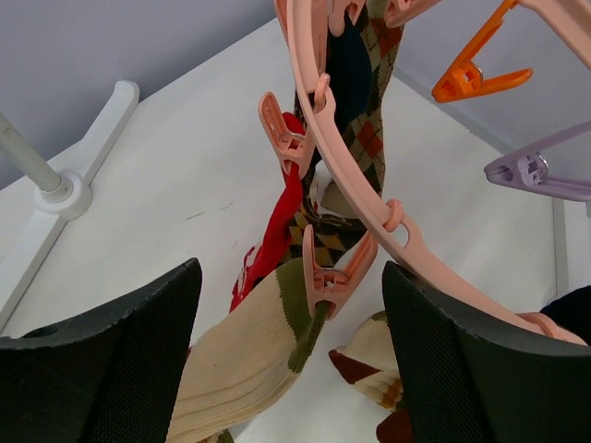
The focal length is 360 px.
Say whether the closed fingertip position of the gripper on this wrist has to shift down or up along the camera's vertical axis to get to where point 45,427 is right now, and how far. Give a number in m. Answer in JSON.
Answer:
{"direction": "down", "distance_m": 0.017}

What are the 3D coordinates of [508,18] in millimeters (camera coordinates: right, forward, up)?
(243, 412, 233)

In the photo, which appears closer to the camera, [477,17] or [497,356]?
[497,356]

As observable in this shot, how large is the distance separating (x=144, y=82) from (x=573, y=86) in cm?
55.5

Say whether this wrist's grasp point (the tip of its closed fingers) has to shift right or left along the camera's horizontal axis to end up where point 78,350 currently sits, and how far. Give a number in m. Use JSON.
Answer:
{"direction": "left", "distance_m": 0.036}

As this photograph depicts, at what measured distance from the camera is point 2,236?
0.428 m

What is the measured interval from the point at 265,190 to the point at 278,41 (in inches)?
10.64

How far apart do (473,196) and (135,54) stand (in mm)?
496

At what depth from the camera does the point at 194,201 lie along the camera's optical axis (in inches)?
18.02

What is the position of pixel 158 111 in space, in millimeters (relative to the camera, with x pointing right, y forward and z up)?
(-197, 511, 156)

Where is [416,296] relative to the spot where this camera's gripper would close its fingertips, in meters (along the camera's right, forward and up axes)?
(0.037, -0.046, -0.004)

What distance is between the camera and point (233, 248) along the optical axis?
1.429 ft

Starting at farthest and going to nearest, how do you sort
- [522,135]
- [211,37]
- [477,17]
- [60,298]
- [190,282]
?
[211,37], [522,135], [477,17], [60,298], [190,282]

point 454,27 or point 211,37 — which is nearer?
point 454,27

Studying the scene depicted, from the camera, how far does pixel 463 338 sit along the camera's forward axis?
75 millimetres

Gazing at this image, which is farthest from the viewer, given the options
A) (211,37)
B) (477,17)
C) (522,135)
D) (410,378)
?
(211,37)

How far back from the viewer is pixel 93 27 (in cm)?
42.6

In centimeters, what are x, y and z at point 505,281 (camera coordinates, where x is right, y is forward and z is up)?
(25.2, 43.3, -7.3)

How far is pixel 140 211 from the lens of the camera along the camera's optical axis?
44.9cm

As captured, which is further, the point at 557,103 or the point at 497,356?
the point at 557,103

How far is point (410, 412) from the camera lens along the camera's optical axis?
110mm

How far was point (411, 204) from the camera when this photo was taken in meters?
0.470

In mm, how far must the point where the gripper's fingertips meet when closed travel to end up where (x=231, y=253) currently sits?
295

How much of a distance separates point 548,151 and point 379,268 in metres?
0.281

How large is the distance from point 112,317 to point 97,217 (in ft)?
1.361

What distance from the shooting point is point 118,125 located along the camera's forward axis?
0.483 m

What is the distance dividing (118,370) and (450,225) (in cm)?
44.9
